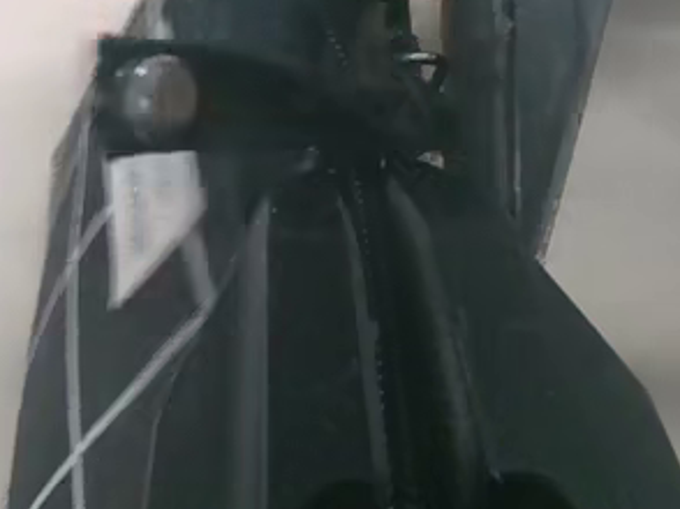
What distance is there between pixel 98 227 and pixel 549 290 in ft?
0.157

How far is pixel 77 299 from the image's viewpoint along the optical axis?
0.095 meters

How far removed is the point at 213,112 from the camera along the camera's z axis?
0.089m

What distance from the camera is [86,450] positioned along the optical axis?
8.7 centimetres

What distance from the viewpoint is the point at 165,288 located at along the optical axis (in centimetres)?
9.0

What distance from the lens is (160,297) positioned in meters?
0.090

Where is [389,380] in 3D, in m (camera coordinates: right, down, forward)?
(0.004, 0.009, 0.069)

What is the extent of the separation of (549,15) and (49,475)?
2.85 inches

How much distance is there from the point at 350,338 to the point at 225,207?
0.090 feet

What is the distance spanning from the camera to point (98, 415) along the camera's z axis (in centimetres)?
8.8

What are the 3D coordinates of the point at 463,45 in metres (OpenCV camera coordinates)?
(0.014, -0.024, 0.103)

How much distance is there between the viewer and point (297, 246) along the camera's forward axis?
0.076m

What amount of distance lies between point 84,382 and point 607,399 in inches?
2.00

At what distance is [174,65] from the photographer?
87mm

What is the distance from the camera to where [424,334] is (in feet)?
0.223

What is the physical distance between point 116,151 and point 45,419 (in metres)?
0.028

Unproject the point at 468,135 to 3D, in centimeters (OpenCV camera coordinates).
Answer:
(1.4, -1.3, 9.8)
